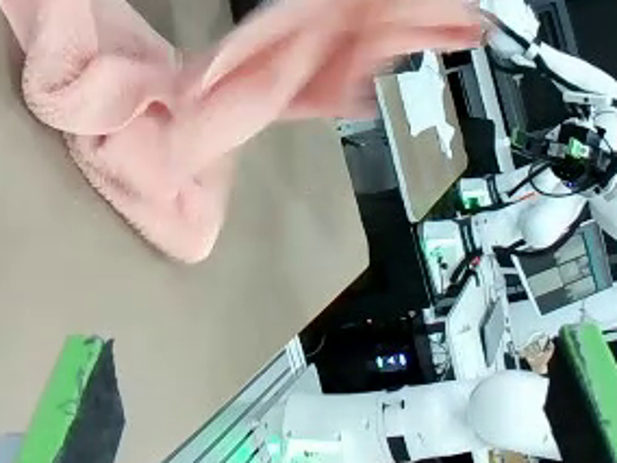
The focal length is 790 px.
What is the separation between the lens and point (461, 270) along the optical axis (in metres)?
2.25

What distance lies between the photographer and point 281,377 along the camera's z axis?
1.23 m

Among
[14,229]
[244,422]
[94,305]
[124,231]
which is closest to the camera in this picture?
[14,229]

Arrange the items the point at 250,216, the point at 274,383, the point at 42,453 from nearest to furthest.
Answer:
the point at 42,453
the point at 250,216
the point at 274,383

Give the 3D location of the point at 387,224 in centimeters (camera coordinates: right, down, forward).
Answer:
(22.8, -1.7, 227.3)

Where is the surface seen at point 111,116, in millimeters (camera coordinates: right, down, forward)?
(-151, -85, 586)

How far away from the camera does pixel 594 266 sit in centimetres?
340.2

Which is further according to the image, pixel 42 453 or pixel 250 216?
pixel 250 216

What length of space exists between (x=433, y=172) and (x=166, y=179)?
6.079 ft

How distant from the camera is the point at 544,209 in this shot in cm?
211.0

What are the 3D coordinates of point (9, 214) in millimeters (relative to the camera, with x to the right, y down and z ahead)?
(-211, -8, 533)

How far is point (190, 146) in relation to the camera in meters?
0.66

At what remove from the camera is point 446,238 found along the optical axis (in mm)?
2216

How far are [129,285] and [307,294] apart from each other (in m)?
0.39

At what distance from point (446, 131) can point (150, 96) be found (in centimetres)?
222.0

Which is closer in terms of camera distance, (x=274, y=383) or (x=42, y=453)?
(x=42, y=453)

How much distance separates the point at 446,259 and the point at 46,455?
7.020ft

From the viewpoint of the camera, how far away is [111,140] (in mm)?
613

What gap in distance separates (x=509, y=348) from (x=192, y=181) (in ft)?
8.47

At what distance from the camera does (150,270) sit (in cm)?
69.4

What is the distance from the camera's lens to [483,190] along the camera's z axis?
2908 mm

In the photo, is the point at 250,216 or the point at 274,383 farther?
the point at 274,383

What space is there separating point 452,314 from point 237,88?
5.602ft
